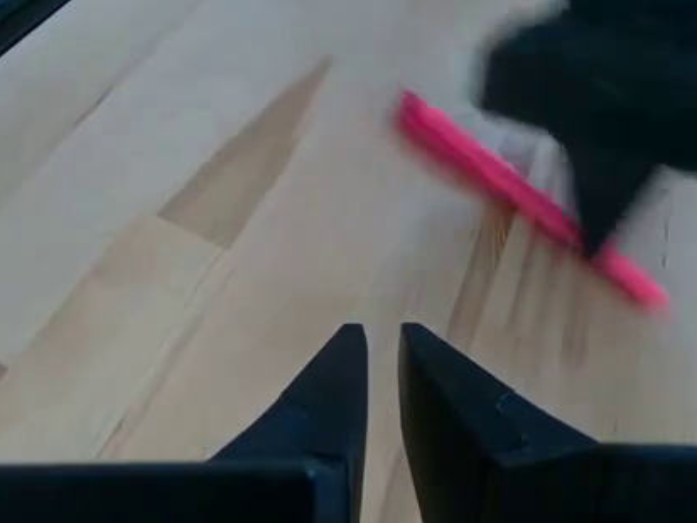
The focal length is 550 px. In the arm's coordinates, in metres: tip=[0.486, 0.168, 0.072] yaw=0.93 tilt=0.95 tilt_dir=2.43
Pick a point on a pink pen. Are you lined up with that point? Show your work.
Pink pen: at (426, 124)
Where the gripper would land if lowered straight down: (338, 443)
Offset right in the image ≈ 0.039 m
Offset up in the image ≈ 0.136 m
Image right, in the arm's axes = (cos(yaw), sin(yaw)) = (cos(0.93), sin(0.93)) = (0.598, 0.802)
Image up, in the arm's axes = (-sin(yaw), cos(yaw)) = (-0.802, 0.598)
Move = offset right × image right + offset up × image up = 0.039 × (0.598, 0.802) + 0.136 × (-0.802, 0.598) = (-0.086, 0.113) m
New position = tip + move = (0.486, 0.168) + (-0.086, 0.113) = (0.400, 0.281) m
Length of the move = √((-0.086)² + 0.113²) = 0.142 m
Lined up (within 0.02 m)? 0.142 ≥ 0.02, so no
